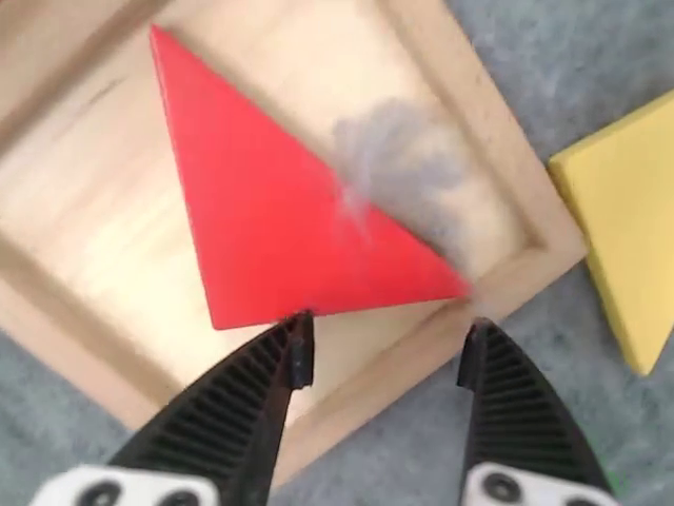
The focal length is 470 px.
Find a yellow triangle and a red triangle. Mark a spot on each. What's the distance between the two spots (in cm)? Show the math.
Yellow triangle: pixel (622, 231), depth ≈ 12.6 cm
Red triangle: pixel (285, 221), depth ≈ 12.0 cm
Difference in the image plane ≈ 8.9 cm
Depth difference = 12.6 - 12.0 = 0.6 cm
Distance = sqrt(difference in the image plane^2 + depth difference^2) = sqrt(8.9^2 + 0.6^2) = 8.9 cm
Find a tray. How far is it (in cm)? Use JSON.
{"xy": [490, 127], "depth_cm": 11.8}
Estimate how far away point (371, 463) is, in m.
0.148
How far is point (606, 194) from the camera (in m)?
0.123
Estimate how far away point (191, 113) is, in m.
0.110
